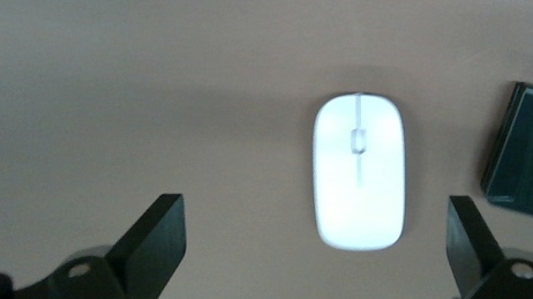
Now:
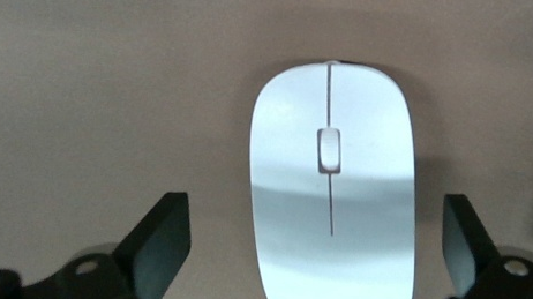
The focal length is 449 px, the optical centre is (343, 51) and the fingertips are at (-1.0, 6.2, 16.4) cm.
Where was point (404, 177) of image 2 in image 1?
[399, 155]
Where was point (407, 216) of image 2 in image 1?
[400, 177]
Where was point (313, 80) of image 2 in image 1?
[348, 103]
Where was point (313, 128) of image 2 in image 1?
[349, 129]
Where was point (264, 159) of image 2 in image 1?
[322, 146]
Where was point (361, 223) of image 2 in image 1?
[375, 181]
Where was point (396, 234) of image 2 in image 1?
[394, 188]
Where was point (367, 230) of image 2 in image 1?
[378, 185]
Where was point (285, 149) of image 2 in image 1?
[333, 140]
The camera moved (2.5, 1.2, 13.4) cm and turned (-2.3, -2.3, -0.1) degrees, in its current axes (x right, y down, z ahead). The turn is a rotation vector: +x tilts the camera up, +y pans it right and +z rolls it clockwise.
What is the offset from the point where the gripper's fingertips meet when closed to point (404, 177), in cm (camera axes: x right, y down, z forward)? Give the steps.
Same point in image 1: (399, 155)
Lens distortion: small
With the camera's turn undone = (399, 155) rotated by (2.3, 2.3, 0.1) degrees = (417, 137)
Disparity in y = 137 − 177 = -40 px
Pixels from centre = 137 − 51 = 86 px
Depth = (focal length × move down − pixels from centre × move ahead) / disparity = (449 × 1.2 − 86 × 13.4) / (-40) = (538.8 − 1152.4) / (-40) = -613.6 / (-40) = 15.3 cm
Right of the camera = (x − centre x) × depth / focal length = (404 − 343) × 15.3 / 449 = 2.1 cm
Down from the camera = (y − centre y) × depth / focal length = (177 − 51) × 15.3 / 449 = 4.3 cm
Offset = (right, down, depth) − fingertips = (2.1, 4.3, 15.3) − (-1.0, 6.2, 16.4) = (3.1, -1.9, -1.1) cm
Would the fingertips close on that exact spot? no
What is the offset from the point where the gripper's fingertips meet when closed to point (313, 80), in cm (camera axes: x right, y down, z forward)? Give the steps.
Same point in image 1: (348, 103)
Lens distortion: small
With the camera's turn undone = (348, 103) rotated by (2.3, 2.3, 0.1) degrees = (366, 85)
Disparity in x = 366 − 313 = 53 px
Pixels from centre = 366 − 343 = 23 px
Depth = (focal length × move right − pixels from centre × move ahead) / disparity = (449 × 2.5 − 23 × 13.4) / 53 = (1122.5 − 308.2) / 53 = 814.3 / 53 = 15.4 cm
Right of the camera = (x − centre x) × depth / focal length = (313 − 343) × 15.4 / 449 = -1.0 cm
Down from the camera = (y − centre y) × depth / focal length = (80 − 51) × 15.4 / 449 = 1.0 cm
Offset = (right, down, depth) − fingertips = (-1.0, 1.0, 15.4) − (-1.0, 6.2, 16.4) = (0.0, -5.2, -1.0) cm
Would the fingertips close on that exact spot? no
